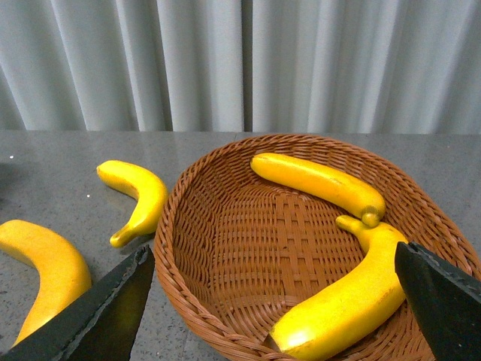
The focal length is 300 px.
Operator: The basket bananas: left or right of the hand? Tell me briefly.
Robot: Easy: right.
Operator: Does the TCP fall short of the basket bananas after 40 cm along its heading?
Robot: no
